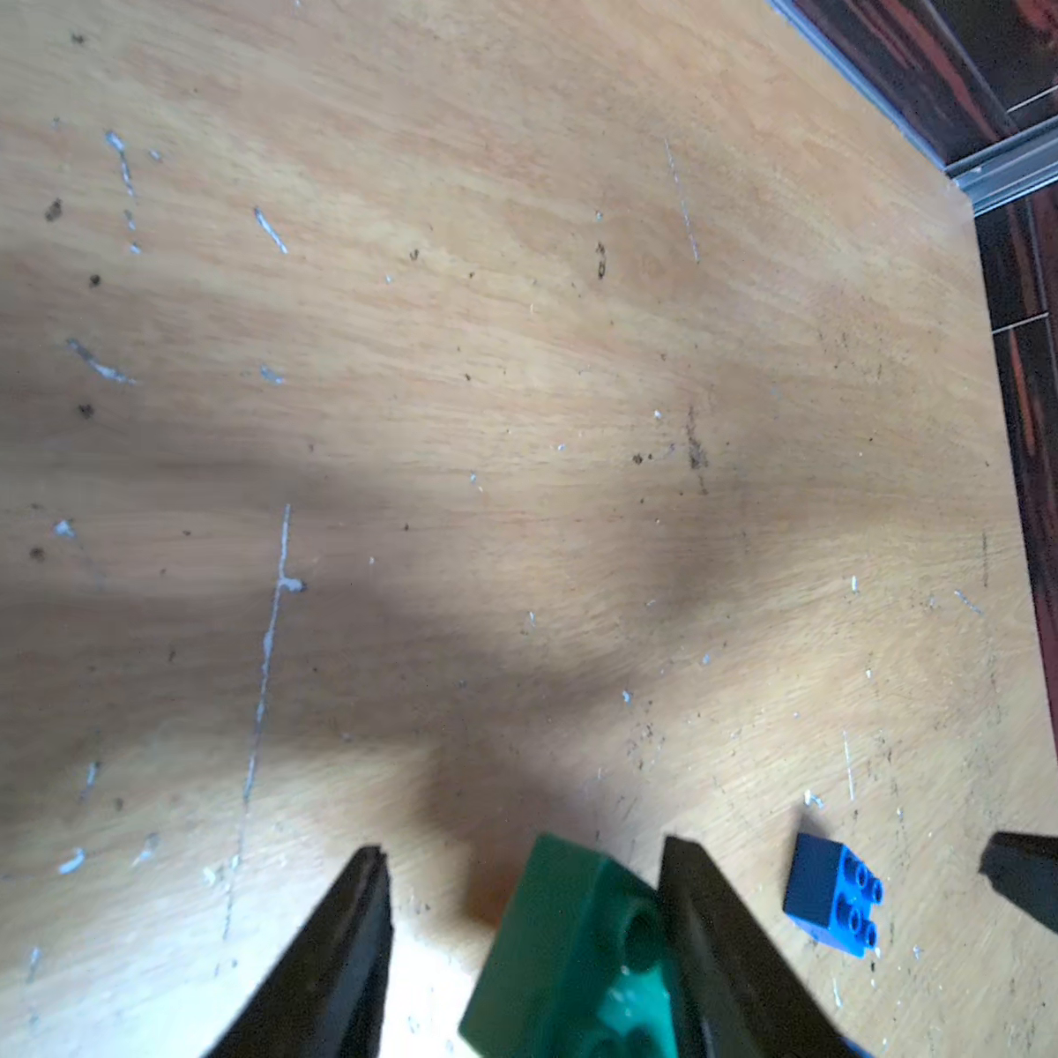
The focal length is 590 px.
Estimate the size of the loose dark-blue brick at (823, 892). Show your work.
Actual size ≈ 4.1 cm
Edges: (787, 884), (878, 905)
Size in pixels = √((878 - 787)² + (905 - 884)²) = 93 px
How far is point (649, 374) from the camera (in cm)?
22.8
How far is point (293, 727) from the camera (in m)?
0.13
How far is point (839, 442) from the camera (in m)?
0.33
